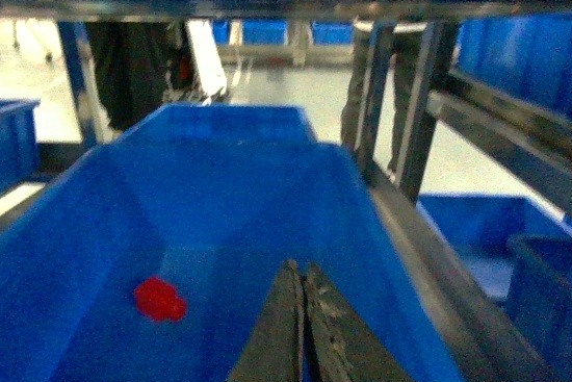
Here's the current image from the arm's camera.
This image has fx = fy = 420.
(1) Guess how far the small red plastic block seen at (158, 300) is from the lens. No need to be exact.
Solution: 48 cm
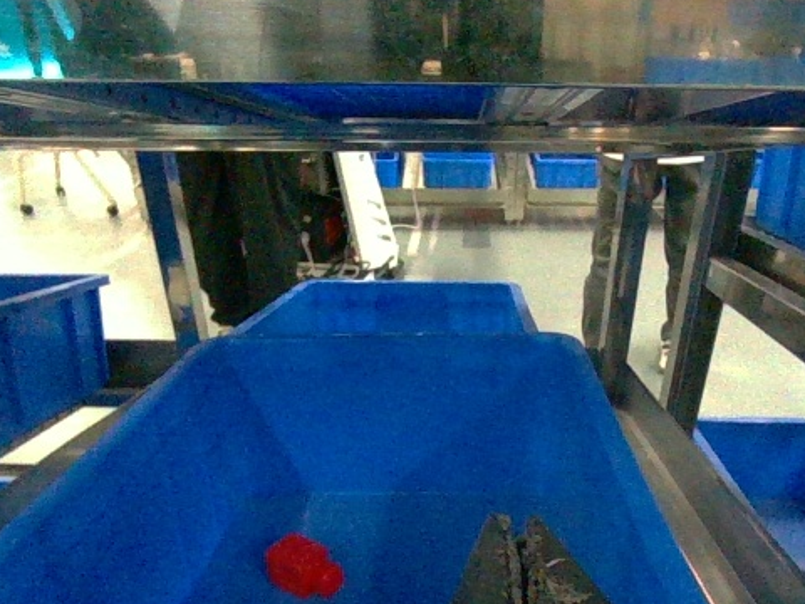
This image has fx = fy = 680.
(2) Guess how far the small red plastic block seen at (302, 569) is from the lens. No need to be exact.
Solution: 52 cm
